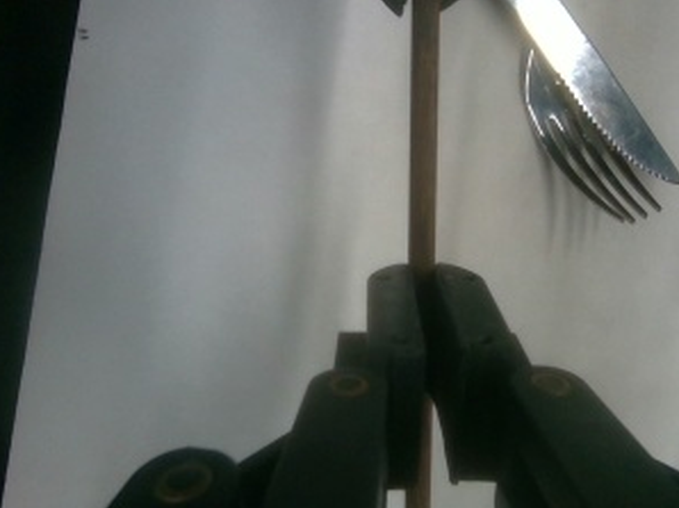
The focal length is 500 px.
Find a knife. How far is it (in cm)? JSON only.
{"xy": [561, 42], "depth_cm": 15.1}
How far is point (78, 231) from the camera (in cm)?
13.4
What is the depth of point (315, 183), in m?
0.15
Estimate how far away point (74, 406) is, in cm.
13.7
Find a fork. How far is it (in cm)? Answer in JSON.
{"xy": [584, 153], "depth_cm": 16.2}
